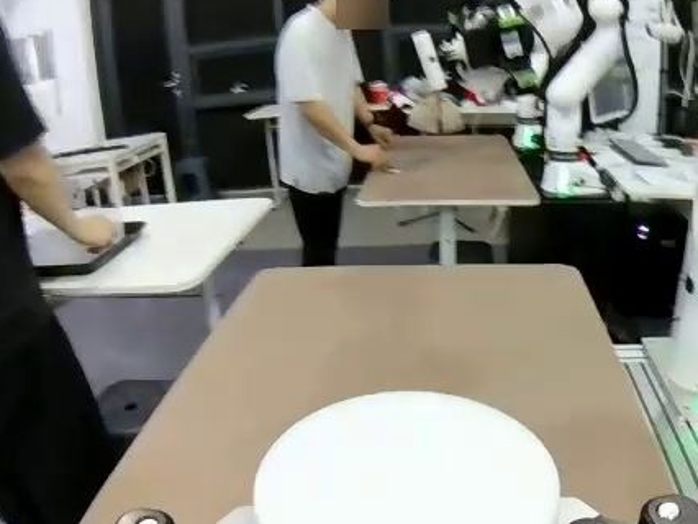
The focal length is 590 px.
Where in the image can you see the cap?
[405,472]

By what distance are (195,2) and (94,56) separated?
1.045m

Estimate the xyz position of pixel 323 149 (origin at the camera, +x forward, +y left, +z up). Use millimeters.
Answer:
(2194, 99, 419)

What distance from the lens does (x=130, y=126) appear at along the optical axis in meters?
5.069

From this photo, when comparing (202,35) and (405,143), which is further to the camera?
(202,35)

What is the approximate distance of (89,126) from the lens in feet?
15.676

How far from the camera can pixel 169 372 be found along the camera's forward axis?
2585 millimetres

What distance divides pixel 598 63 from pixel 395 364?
1420 mm

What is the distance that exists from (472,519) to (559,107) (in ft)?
6.203

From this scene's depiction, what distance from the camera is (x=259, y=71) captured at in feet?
15.703

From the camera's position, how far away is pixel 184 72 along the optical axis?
484.2 centimetres

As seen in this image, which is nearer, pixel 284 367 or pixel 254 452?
pixel 254 452

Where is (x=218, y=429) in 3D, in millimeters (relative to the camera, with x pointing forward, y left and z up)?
(670, 156, -195)

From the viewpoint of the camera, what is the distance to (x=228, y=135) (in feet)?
16.421

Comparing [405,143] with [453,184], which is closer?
[453,184]

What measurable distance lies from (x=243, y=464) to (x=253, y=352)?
244 mm

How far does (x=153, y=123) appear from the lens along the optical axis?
503.4 centimetres

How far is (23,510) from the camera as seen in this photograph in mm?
1069
